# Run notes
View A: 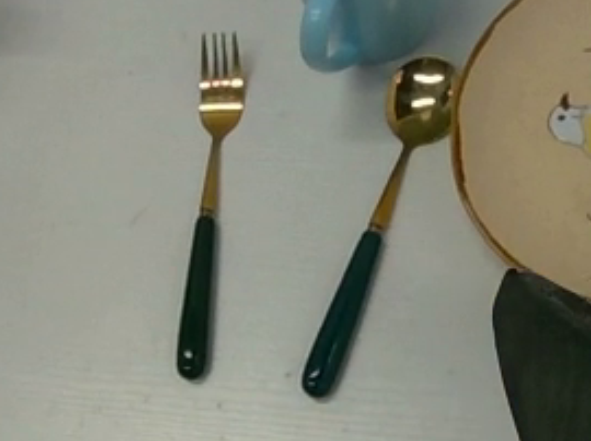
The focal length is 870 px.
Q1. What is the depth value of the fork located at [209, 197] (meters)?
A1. Approx. 0.45m.

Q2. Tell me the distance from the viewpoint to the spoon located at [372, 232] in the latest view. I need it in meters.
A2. Approx. 0.42m.

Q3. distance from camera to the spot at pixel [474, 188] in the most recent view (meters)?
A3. Approx. 0.41m.

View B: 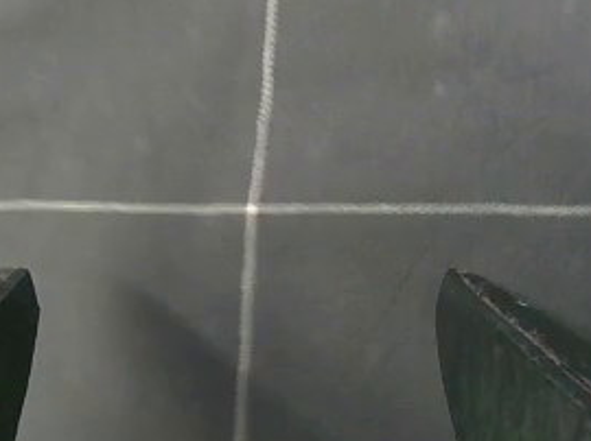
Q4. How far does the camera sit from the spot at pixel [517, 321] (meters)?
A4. Approx. 0.12m.

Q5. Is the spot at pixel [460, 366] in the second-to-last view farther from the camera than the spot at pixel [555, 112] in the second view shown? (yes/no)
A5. Yes.

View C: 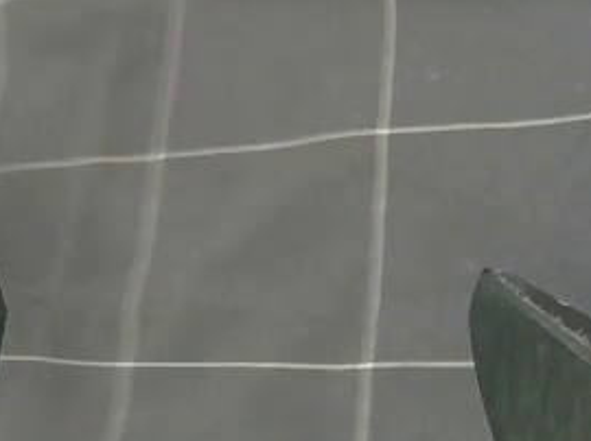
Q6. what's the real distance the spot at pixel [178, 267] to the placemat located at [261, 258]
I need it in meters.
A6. Approx. 0.04m.

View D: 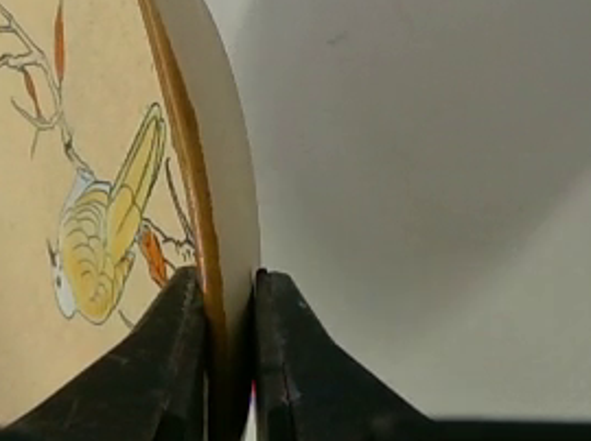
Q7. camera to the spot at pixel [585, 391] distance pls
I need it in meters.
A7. Approx. 0.23m.

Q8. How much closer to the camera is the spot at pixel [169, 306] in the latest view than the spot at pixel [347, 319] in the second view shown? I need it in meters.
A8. 0.04m.

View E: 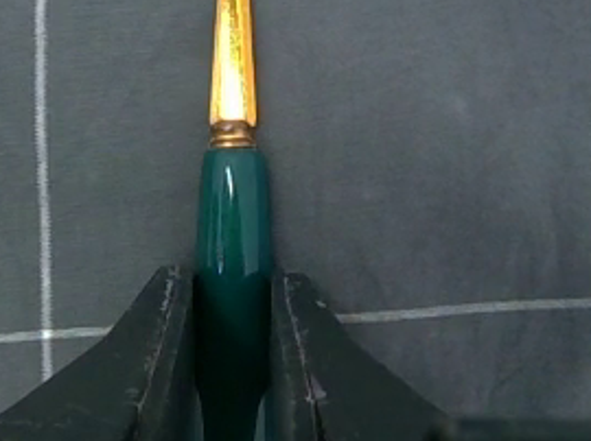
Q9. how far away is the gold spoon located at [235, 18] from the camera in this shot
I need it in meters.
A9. Approx. 0.15m.

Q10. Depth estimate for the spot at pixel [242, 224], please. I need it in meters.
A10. Approx. 0.14m.

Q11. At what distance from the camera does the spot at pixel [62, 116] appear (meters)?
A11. Approx. 0.15m.

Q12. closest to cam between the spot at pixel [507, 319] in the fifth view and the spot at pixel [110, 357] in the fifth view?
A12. The spot at pixel [110, 357] in the fifth view.

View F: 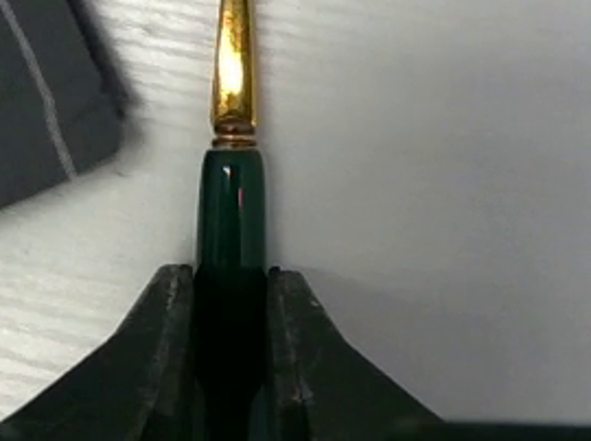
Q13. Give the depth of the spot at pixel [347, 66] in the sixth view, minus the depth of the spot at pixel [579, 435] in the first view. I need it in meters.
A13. 0.03m.

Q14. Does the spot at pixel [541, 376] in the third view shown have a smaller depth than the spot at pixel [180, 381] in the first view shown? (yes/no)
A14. Yes.

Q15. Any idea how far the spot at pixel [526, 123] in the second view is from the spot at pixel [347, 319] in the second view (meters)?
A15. Approx. 0.05m.

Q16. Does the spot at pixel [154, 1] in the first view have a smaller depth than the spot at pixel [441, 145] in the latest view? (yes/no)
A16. No.

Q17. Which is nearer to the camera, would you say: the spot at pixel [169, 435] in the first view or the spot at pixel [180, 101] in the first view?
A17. The spot at pixel [169, 435] in the first view.

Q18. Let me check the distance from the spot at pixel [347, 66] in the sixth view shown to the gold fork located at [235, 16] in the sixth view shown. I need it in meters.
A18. Approx. 0.02m.

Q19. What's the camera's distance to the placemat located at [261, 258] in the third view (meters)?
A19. Approx. 0.33m.

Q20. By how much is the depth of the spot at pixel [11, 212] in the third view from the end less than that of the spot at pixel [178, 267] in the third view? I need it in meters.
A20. 0.08m.

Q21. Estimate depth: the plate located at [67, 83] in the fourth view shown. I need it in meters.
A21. Approx. 0.22m.

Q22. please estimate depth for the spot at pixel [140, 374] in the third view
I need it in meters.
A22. Approx. 0.34m.

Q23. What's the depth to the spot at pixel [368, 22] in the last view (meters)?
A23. Approx. 0.14m.

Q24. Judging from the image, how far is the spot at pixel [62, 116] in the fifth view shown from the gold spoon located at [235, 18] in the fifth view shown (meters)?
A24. Approx. 0.03m.

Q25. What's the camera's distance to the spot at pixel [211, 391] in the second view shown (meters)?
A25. Approx. 0.17m.

